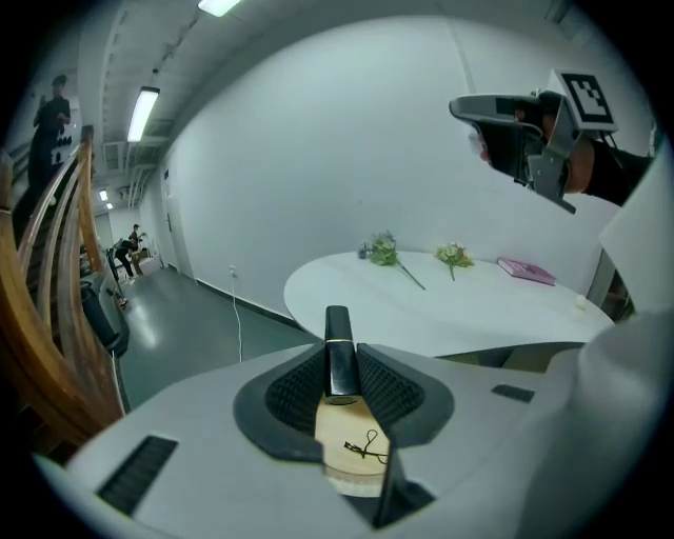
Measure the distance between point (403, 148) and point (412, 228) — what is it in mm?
360

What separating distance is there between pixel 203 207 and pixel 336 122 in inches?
58.86

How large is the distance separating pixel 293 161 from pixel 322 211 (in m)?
0.342

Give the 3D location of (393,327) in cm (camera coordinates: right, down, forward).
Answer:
(9.9, 10.3, 25.6)

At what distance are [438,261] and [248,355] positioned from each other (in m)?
1.312

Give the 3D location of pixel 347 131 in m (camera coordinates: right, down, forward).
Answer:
(0.051, -0.658, 0.615)

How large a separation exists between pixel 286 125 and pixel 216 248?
130.8cm

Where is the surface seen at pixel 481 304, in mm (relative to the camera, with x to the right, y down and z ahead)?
(345, 86, 293)

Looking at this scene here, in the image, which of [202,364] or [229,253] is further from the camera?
[229,253]

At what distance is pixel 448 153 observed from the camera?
0.492 metres

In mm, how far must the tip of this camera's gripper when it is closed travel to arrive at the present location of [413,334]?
185

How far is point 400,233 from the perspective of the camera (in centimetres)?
69.7

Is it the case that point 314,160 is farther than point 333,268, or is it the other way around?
point 314,160

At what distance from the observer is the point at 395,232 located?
705 millimetres

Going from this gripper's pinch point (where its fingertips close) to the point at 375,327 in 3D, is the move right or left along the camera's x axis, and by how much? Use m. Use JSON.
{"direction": "right", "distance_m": 0.059}

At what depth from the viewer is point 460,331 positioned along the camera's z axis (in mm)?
231

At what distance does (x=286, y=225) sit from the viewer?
3.077 feet

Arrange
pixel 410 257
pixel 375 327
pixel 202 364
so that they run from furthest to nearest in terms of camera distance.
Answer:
pixel 202 364, pixel 410 257, pixel 375 327

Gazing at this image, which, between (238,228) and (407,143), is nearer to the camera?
(407,143)

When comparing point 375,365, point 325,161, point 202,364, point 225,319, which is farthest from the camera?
point 225,319

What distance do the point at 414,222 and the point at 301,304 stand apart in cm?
60.9

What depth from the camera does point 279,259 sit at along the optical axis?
106.1 centimetres

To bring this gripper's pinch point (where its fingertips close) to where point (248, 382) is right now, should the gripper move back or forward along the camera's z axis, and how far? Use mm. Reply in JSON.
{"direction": "back", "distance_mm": 55}

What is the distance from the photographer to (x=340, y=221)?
0.795 meters

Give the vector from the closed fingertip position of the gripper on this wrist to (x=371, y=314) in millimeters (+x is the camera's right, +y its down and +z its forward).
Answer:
(59, 35, 184)

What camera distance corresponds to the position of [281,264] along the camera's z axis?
42.08 inches

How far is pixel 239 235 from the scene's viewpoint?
115.6 centimetres
